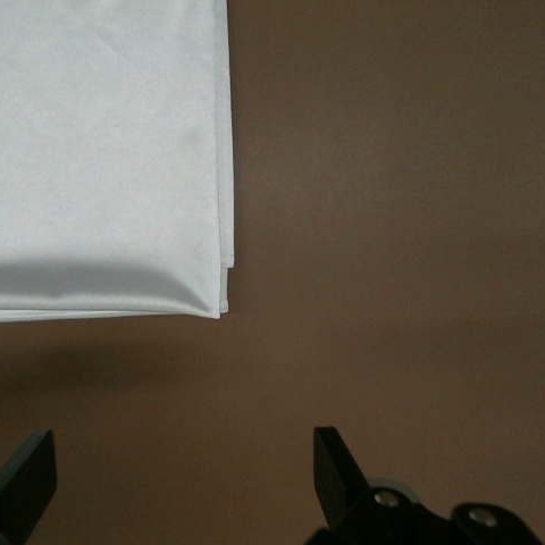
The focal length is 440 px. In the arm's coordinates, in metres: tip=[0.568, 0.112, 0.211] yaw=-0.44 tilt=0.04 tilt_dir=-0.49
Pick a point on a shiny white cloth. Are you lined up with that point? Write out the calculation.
Shiny white cloth: pixel (42, 142)
Spot straight below the gripper: (190, 318)
Gap right in the picture ≈ -0.116 m
Gap up in the picture ≈ 0.143 m
Picture right, in the arm's axes = (cos(yaw), sin(yaw)) = (cos(-0.44), sin(-0.44)) = (0.905, -0.426)
Picture up, in the arm's axes = (-sin(yaw), cos(yaw)) = (0.426, 0.905)
Move = gap right × picture right + gap up × picture up = -0.116 × (0.905, -0.426) + 0.143 × (0.426, 0.905) = (-0.044, 0.179) m
Target = tip + move = (0.568, 0.112) + (-0.044, 0.179) = (0.524, 0.291) m
Length of the move = √((-0.044)² + 0.179²) = 0.184 m
Lined up (within 0.02 m)? 0.184 ≥ 0.02, so no
